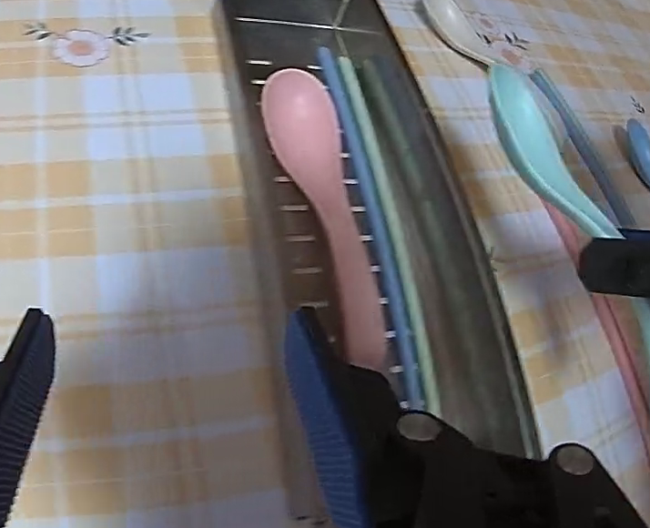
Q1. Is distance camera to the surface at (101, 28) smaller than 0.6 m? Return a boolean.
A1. true

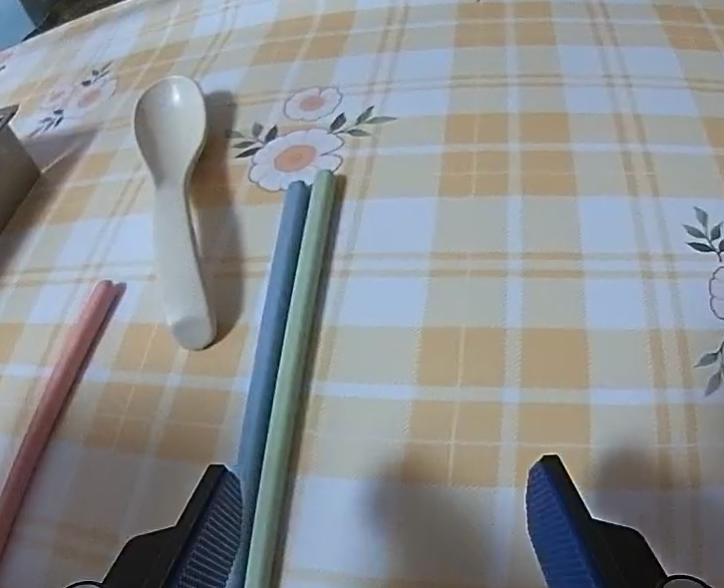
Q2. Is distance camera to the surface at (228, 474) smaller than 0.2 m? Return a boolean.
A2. true

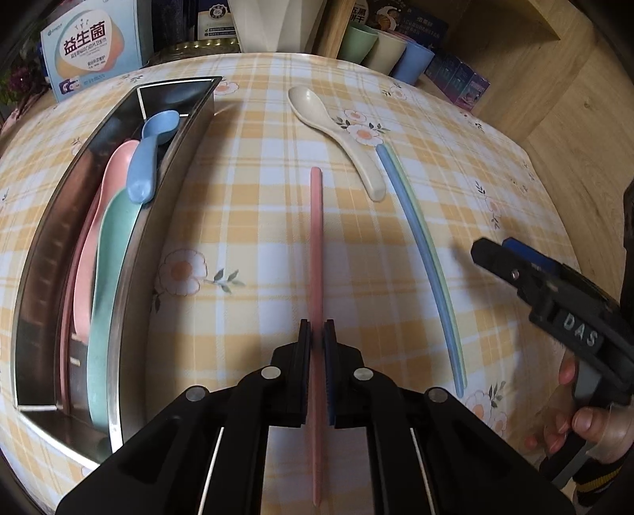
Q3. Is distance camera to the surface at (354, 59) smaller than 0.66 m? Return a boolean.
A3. true

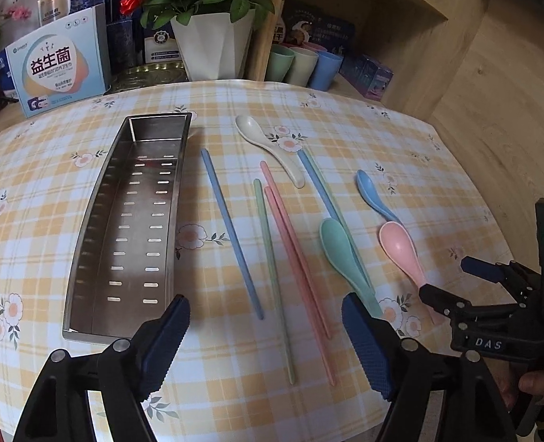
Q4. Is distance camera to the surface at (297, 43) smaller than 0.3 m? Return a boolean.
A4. false

